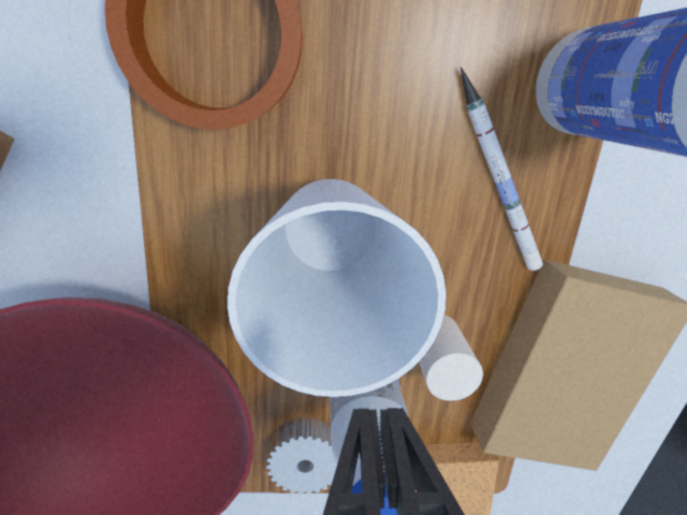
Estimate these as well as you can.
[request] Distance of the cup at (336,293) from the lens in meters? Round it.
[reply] Depth: 0.27 m.
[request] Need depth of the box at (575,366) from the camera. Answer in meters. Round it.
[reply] The depth is 0.30 m.
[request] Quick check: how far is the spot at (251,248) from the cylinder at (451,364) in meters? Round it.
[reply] My estimate is 0.16 m.
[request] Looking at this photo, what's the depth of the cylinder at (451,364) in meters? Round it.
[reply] About 0.27 m from the camera.
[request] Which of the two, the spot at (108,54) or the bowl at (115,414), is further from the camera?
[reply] That's the bowl at (115,414).
